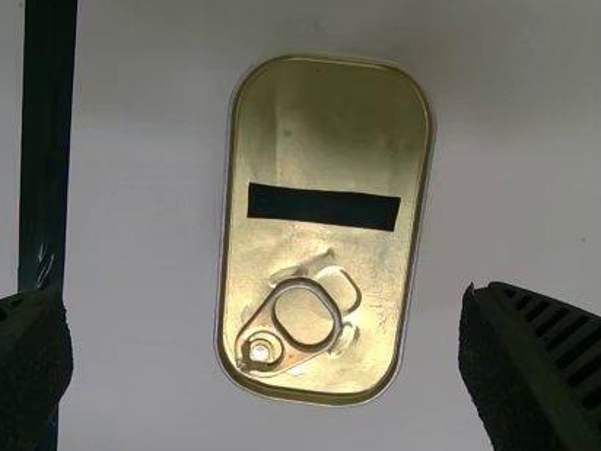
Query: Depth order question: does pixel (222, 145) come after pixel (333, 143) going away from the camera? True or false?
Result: true
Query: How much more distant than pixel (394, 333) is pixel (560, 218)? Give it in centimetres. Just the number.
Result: 3.7
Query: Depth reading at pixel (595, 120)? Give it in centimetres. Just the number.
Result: 19.9
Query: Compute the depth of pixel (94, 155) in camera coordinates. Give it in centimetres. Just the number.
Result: 21.3
